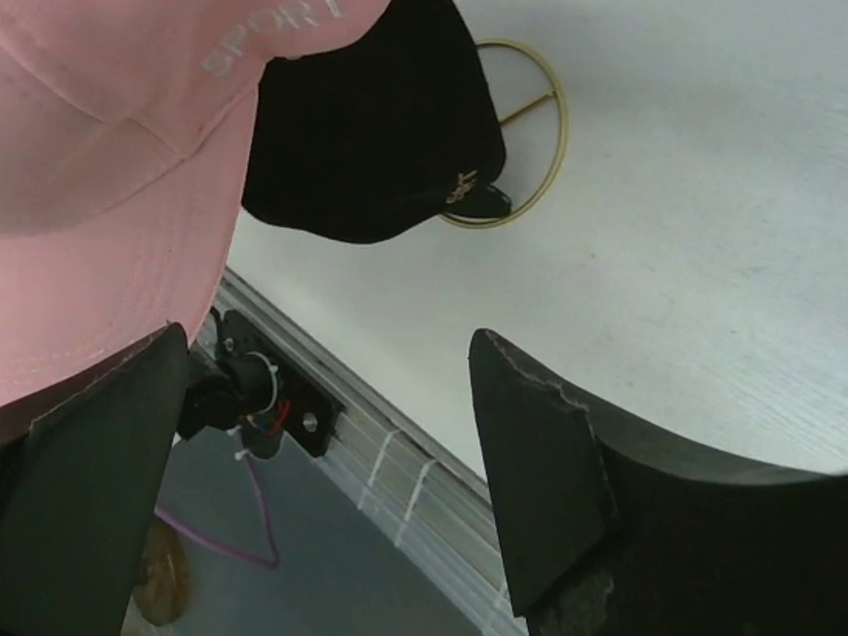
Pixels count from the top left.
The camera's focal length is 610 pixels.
> To bring the pink cap at <65, 48> within the gripper's grasp, should the gripper travel toward the camera image's right side?
no
> After a quarter turn clockwise of the image, which of the pink cap at <65, 48> or the pink brim at <3, 318> lies closer to the left edge?
the pink brim
> If a background remover erased everything farther away than the nearer of the pink cap at <65, 48> and the pink brim at <3, 318>, would the pink cap at <65, 48> survive?
yes
> The pink cap at <65, 48> should sit in the middle of the final image. Adding canvas is not allowed, only trimming: which side, left or right?
right
> If a hook dragged the pink brim at <3, 318> horizontally until it lined up with the picture's centre, would it move left or right?
right
> If you crop this photo from the top edge downward, is the pink cap at <65, 48> the last of the two to be cut away, compared with the pink brim at <3, 318>?
no
